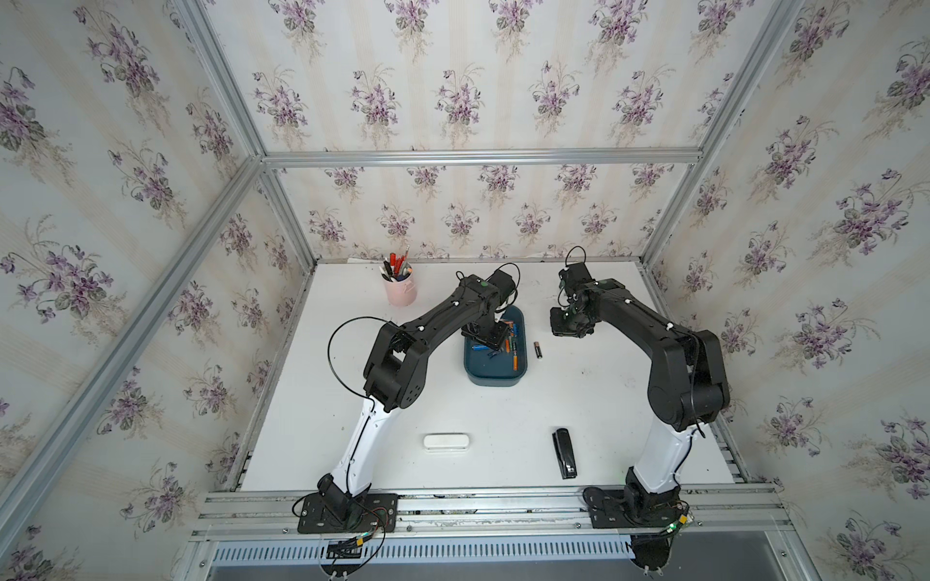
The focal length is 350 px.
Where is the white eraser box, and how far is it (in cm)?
(440, 441), 80.9 cm
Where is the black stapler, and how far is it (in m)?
(564, 448), 0.807 m
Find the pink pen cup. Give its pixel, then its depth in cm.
(404, 291), 103.9 cm
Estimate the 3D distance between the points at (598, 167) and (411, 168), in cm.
54.2
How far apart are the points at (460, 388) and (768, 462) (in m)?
0.72
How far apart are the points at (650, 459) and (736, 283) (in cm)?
56.2
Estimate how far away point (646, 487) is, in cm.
64.2
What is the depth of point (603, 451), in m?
0.83
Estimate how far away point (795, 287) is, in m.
0.75
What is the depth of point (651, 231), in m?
1.19
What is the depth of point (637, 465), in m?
0.66
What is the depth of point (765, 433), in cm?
81.3
